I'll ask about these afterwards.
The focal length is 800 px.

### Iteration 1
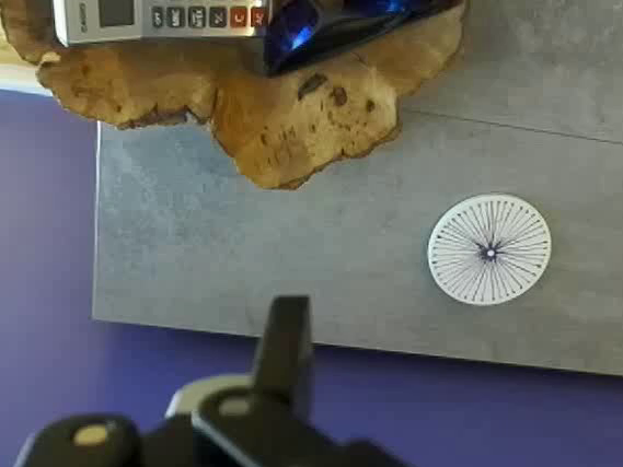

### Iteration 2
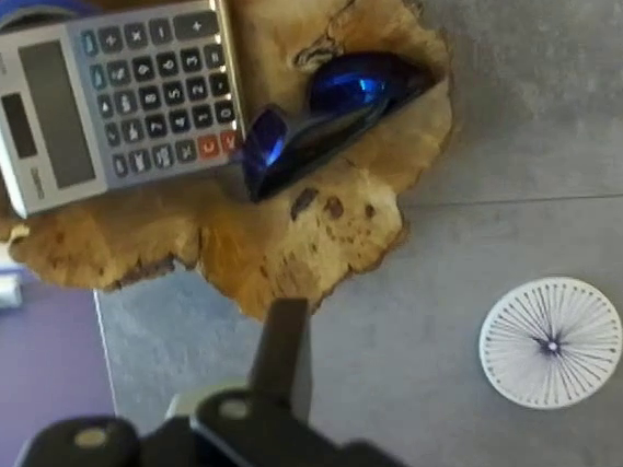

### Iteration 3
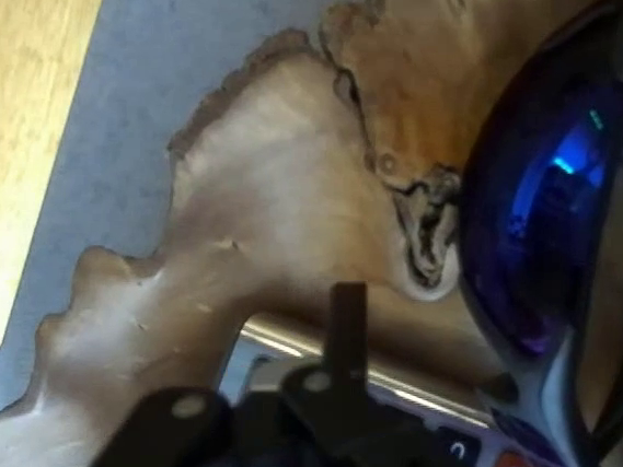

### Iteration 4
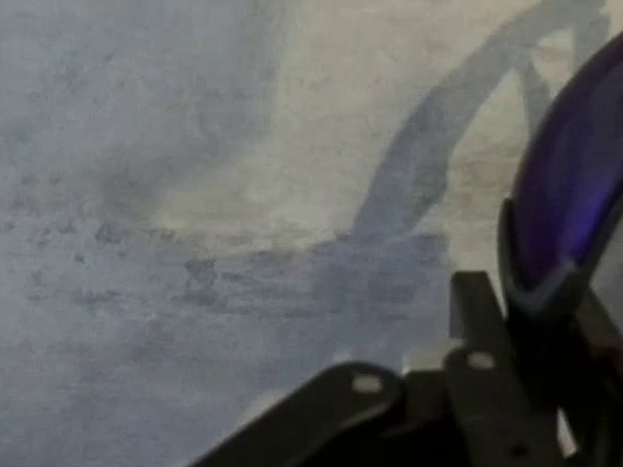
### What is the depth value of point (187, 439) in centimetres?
25.7

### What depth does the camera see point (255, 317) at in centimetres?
23.8

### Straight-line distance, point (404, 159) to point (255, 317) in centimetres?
6.6

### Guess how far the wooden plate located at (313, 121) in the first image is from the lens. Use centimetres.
58.0

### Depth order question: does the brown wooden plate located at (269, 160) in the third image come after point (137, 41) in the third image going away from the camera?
Nope.

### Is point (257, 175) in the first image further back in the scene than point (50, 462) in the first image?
Yep.

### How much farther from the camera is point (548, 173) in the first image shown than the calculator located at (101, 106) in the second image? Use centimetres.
17.0

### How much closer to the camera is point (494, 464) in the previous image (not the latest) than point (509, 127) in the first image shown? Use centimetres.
41.3

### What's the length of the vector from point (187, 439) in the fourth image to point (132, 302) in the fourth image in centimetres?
5.2

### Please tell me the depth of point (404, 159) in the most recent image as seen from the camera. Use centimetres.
21.4

